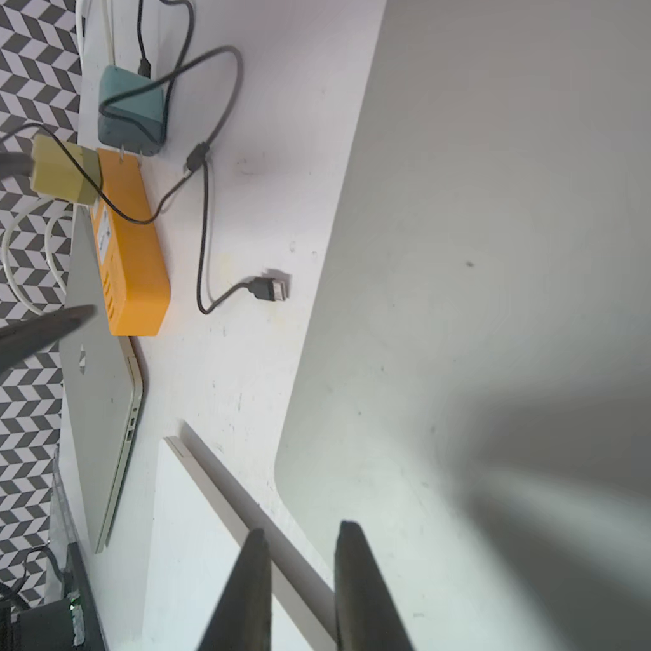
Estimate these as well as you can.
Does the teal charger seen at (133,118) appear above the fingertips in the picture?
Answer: yes
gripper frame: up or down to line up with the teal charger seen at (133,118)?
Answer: up
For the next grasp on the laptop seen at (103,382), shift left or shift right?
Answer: left
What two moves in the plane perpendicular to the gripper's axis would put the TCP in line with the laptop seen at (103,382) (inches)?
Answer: left by 6.1 inches, down by 5.6 inches
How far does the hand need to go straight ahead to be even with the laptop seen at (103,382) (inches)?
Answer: 9.7 inches
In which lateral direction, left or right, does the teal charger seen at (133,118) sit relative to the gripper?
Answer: left
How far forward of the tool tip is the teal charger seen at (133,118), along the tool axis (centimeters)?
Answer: 24.7 centimeters
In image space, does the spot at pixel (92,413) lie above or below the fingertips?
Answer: above
